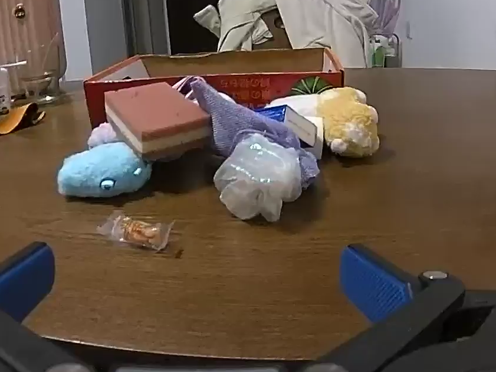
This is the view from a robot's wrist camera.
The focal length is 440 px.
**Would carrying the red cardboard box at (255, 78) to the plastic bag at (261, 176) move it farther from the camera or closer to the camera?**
closer

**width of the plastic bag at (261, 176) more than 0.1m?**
no

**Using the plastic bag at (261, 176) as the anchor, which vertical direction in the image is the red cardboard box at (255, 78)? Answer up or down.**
up

